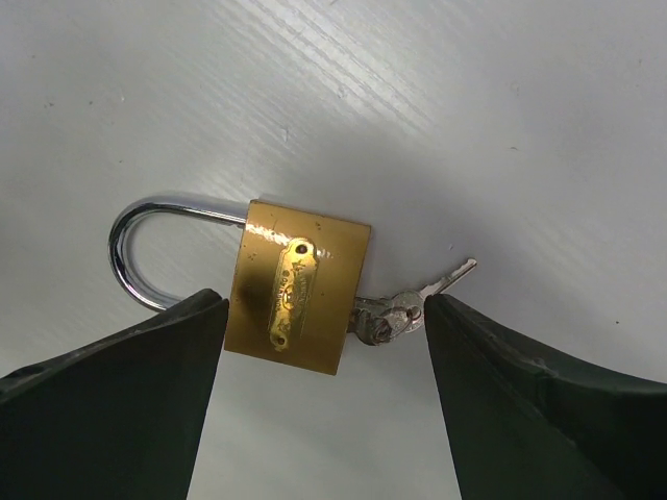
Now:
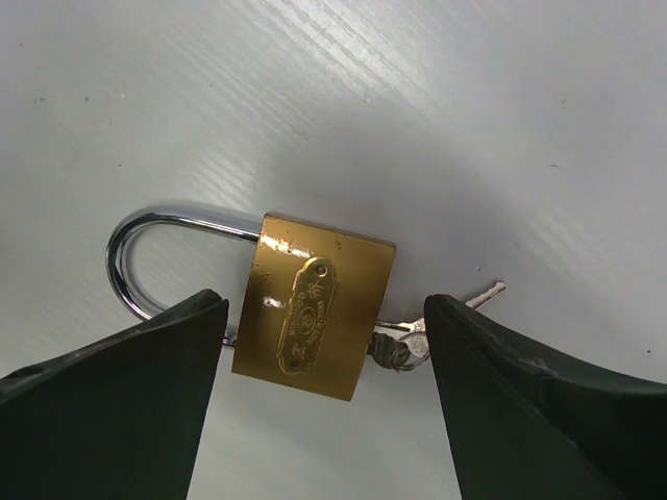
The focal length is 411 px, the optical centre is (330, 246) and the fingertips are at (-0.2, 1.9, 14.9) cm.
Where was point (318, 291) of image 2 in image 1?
[300, 269]
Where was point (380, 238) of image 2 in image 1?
[357, 218]
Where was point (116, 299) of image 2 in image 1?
[118, 287]
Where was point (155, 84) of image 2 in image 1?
[152, 88]
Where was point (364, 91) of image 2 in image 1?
[337, 86]
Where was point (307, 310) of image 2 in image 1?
[291, 287]
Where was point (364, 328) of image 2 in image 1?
[344, 304]
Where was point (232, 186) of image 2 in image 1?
[222, 177]
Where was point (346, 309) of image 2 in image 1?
[327, 286]
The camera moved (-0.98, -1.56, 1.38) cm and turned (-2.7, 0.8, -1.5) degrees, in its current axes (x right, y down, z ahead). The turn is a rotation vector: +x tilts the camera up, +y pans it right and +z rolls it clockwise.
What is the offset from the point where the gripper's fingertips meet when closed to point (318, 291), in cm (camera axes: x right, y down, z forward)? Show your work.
Match in image 1: (300, 269)
Lens distortion: small
With the camera's turn undone = (300, 269) rotated by (2.7, -0.8, 1.5) degrees = (294, 249)
Parallax in y = 249 - 291 = -42 px
Pixels from centre = 249 - 246 = 3 px
Depth = (focal length · move down - pixels from centre · move ahead) / parallax = (411 · (-1.56) - 3 · 1.38) / (-42) = (-641.16 - 4.14) / (-42) = -645.3 / (-42) = 15.4 cm
Right of the camera = (x - centre x) · depth / focal length = (318 - 330) · 15.4 / 411 = -0.4 cm
Down from the camera = (y - centre y) · depth / focal length = (291 - 246) · 15.4 / 411 = 1.7 cm
Offset = (right, down, depth) - fingertips = (-0.4, 1.7, 15.4) - (-0.2, 1.9, 14.9) = (-0.2, -0.2, 0.5) cm
Would the fingertips close on that exact spot? yes
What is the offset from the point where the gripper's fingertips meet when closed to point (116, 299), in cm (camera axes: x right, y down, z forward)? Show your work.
Match in image 1: (118, 287)
Lens distortion: small
With the camera's turn undone = (118, 287) rotated by (2.7, -0.8, 1.5) degrees = (111, 262)
Parallax in y = 262 - 299 = -37 px
Pixels from centre = 262 - 246 = 16 px
Depth = (focal length · move down - pixels from centre · move ahead) / parallax = (411 · (-1.56) - 16 · 1.38) / (-37) = (-641.16 - 22.08) / (-37) = -663.24 / (-37) = 17.9 cm
Right of the camera ≈ -9.5 cm
Down from the camera ≈ 2.3 cm
Offset = (right, down, depth) - fingertips = (-9.5, 2.3, 17.9) - (-0.2, 1.9, 14.9) = (-9.3, 0.4, 3.0) cm
Would the fingertips close on that exact spot? no
